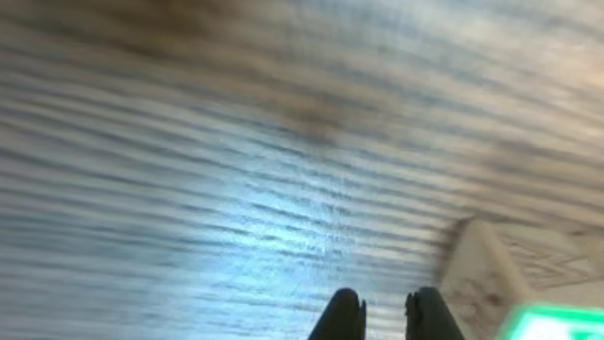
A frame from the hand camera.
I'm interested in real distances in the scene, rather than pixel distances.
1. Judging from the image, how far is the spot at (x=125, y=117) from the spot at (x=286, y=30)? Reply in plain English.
About 3.6 cm, straight-line.
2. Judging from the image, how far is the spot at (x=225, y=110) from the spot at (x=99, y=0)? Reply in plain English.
About 3.0 cm, straight-line.
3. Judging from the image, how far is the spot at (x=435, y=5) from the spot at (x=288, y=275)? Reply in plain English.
About 7.2 cm, straight-line.
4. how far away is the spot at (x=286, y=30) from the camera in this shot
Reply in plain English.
I'd estimate 10.3 cm.
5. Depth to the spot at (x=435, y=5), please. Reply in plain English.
Its depth is about 10.2 cm.
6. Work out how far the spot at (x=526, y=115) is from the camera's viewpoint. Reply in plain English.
About 11.5 cm from the camera.
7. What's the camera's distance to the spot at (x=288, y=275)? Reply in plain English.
13.3 cm, roughly.
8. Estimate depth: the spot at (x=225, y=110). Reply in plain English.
Its depth is about 11.1 cm.
